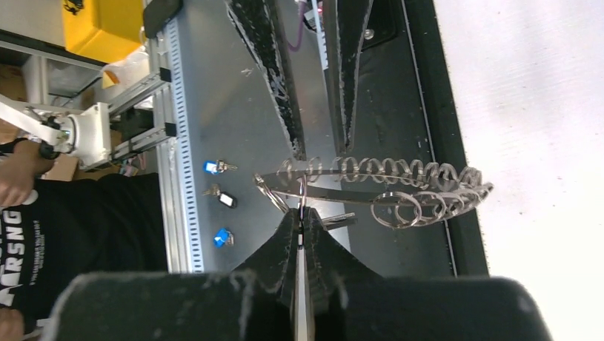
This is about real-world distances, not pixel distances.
[INFO] point <193, 47> to point <120, 64> dist: 199.1 cm
[INFO] point <281, 92> to point <214, 112> straight line: 54.1 cm
[INFO] depth at point <214, 112>: 62.4 cm
